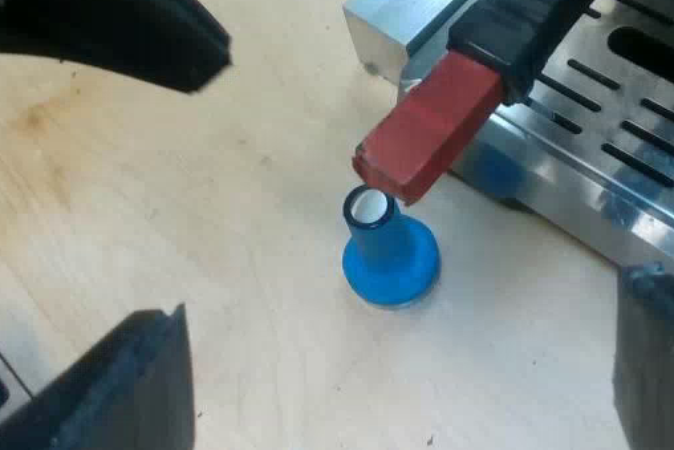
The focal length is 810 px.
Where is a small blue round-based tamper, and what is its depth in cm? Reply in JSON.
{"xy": [390, 254], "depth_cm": 39.3}
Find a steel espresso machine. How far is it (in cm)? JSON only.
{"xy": [660, 210], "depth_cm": 36.1}
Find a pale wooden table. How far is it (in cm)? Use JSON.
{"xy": [208, 230], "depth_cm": 46.5}
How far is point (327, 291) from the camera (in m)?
0.432
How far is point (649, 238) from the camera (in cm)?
35.9
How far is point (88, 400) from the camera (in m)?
0.081
